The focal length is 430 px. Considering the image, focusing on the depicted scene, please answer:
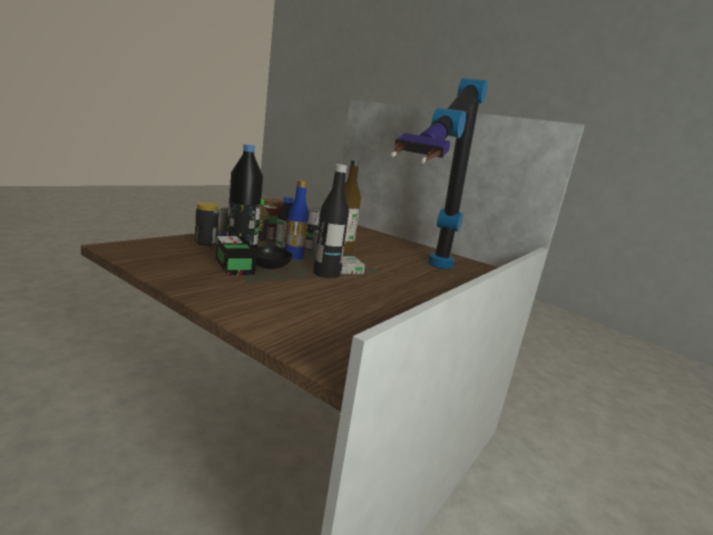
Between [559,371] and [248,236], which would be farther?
[559,371]

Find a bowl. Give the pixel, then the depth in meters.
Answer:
[272,254], 1.247 meters

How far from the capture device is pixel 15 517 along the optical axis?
1084 mm

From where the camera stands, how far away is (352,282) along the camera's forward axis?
1.179 meters

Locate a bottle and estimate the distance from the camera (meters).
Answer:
(332, 229), 1.140 meters

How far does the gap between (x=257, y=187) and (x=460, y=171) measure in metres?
0.617

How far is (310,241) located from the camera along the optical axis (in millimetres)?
1410

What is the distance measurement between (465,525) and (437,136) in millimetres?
1097

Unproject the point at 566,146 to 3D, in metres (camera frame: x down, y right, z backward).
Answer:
(-0.388, 0.674, -1.390)

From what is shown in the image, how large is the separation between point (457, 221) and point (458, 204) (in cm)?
5.3

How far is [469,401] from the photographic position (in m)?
1.218

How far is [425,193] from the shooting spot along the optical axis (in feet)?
5.604

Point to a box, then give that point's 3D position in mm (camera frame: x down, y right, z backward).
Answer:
[352,265], at (-5, -11, -1237)

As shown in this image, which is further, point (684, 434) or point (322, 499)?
point (684, 434)

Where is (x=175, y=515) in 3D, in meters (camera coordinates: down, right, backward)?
(0.662, -0.484, -1.156)

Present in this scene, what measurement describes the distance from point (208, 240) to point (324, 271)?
1.254 ft

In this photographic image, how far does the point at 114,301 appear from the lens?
7.542ft

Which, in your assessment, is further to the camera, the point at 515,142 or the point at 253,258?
the point at 515,142

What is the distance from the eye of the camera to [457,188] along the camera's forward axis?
1.364 metres

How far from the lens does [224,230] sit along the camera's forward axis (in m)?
1.404
